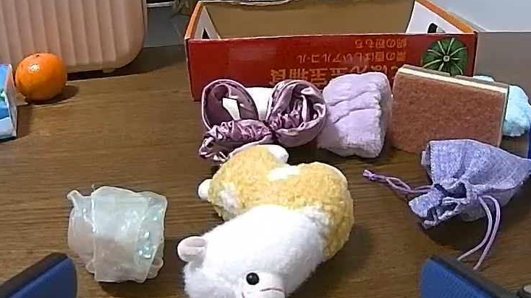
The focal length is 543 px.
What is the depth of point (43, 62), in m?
0.618
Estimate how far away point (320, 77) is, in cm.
59.7
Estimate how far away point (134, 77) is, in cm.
69.4
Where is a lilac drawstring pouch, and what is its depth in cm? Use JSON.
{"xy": [467, 181], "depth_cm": 32.2}
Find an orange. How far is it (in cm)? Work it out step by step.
Pixel: (41, 77)
Edges: (36, 52), (44, 102)
Apparent size = √((44 − 36)² + (102 − 52)²) = 51 px
Physical size ≈ 6.1 cm
Distance from the camera = focal length × physical size ÷ apparent size = 543 × 6.1 ÷ 51 = 64.9 cm
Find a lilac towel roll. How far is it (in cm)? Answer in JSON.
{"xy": [356, 116], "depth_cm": 46.2}
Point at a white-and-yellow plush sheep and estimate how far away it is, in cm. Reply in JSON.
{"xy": [272, 232], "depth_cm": 29.5}
